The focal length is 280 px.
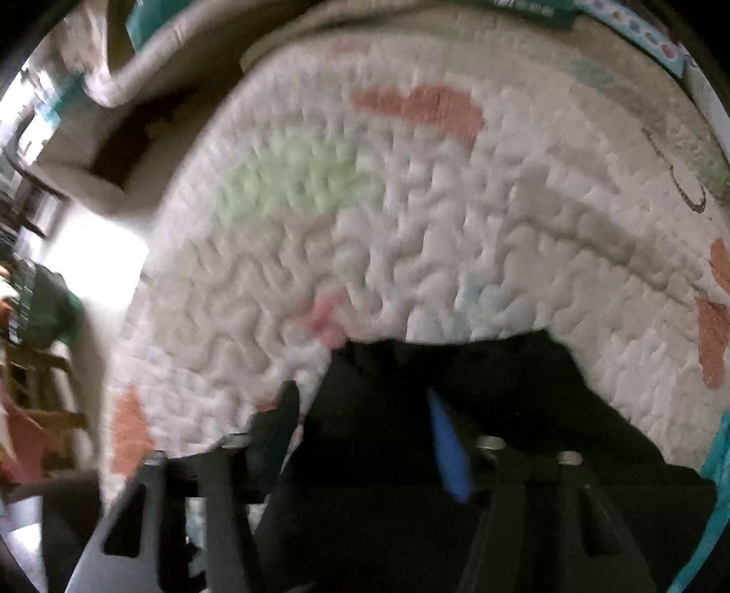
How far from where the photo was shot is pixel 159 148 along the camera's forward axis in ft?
2.276

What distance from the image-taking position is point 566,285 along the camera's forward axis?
0.128 meters

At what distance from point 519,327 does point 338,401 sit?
0.323 ft

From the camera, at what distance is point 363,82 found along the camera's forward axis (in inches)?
6.40

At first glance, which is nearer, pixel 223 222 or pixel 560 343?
pixel 560 343

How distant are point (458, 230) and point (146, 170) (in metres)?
1.081

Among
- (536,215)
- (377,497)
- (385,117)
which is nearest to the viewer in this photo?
(377,497)

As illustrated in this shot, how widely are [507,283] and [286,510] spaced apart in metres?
0.155

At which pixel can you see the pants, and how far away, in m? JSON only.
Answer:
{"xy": [502, 388], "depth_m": 0.107}

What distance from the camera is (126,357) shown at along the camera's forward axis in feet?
0.525

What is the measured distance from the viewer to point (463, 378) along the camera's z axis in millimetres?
115

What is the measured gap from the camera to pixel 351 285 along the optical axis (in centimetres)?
13.9

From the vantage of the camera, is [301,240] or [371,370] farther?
[301,240]

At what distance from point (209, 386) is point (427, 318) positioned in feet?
0.401

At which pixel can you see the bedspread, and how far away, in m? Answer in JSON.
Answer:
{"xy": [410, 205], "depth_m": 0.144}

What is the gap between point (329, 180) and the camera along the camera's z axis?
5.94 inches

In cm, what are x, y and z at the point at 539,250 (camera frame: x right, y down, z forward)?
(10.1, -3.7, 13.3)

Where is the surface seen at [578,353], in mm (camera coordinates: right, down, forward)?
(122, 22, 122)

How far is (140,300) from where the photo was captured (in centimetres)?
16.5
